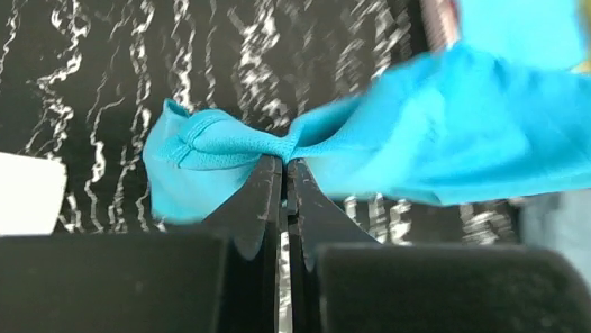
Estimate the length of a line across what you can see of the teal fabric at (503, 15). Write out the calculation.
Physical size ≈ 20.0 cm
Edges: (460, 21), (579, 7)
Apparent size = sqrt((579 - 460)^2 + (21 - 7)^2) = 120 px
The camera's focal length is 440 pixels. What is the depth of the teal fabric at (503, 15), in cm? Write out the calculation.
Depth = focal length * physical size / apparent size = 440 * 20.0 / 120 = 73.3 cm
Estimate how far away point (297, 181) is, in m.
0.114
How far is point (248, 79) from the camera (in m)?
0.658
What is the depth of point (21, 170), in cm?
53.4
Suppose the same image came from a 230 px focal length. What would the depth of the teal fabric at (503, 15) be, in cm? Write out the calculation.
Depth = focal length * physical size / apparent size = 230 * 20.0 / 120 = 38.3 cm
